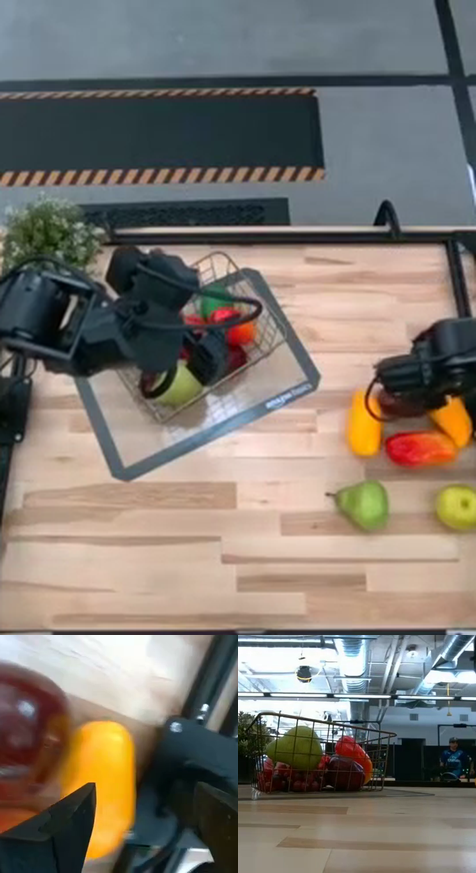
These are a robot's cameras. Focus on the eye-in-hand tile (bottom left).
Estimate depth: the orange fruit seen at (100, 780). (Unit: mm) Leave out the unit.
149

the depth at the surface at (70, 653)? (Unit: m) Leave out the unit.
0.153

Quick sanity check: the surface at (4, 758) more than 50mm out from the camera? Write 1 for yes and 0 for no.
1

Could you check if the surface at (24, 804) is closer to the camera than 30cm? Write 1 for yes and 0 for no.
1

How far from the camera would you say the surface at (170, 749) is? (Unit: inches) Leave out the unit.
6.9

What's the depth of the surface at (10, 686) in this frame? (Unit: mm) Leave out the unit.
120

